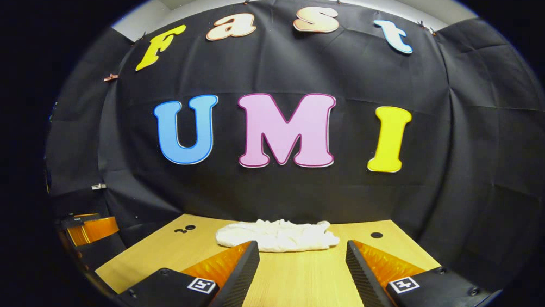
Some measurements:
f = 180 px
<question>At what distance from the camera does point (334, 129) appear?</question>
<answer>615 millimetres</answer>
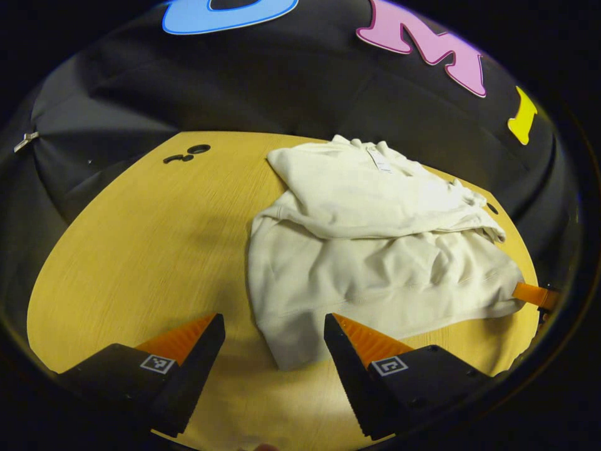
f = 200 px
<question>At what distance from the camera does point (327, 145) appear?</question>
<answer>411 millimetres</answer>
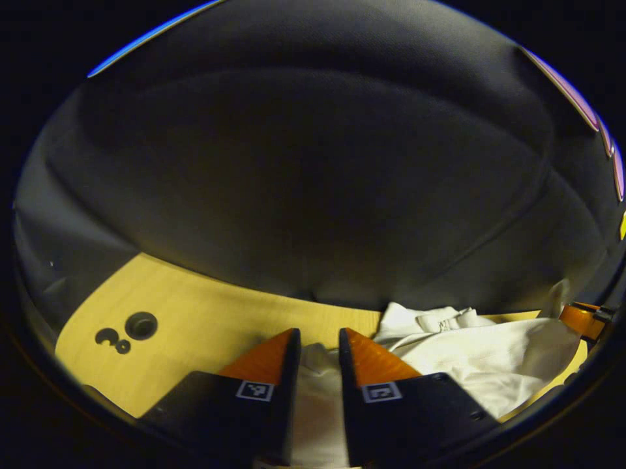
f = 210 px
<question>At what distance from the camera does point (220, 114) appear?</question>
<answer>81 millimetres</answer>
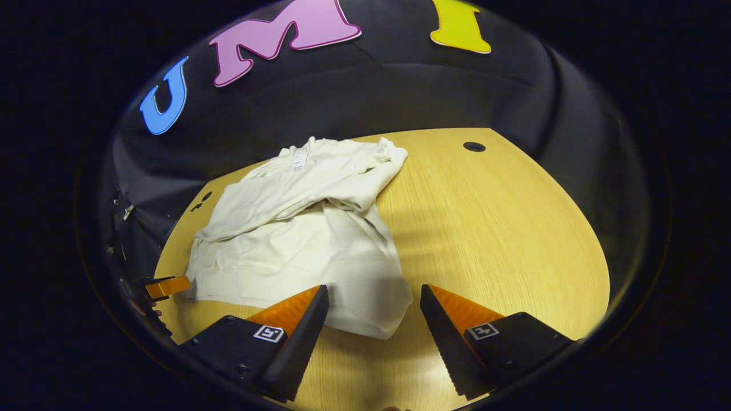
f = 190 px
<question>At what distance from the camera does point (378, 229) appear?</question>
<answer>231 millimetres</answer>
